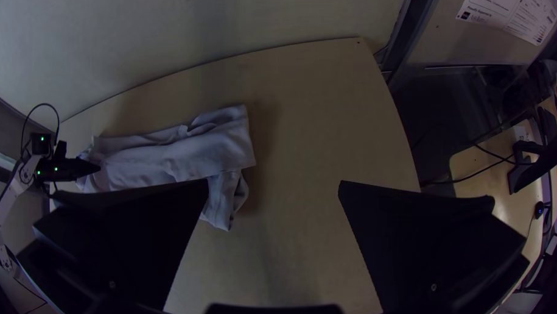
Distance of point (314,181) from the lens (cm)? 37.8
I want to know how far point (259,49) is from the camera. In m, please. 0.469
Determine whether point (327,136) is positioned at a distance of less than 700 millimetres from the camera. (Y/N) Y
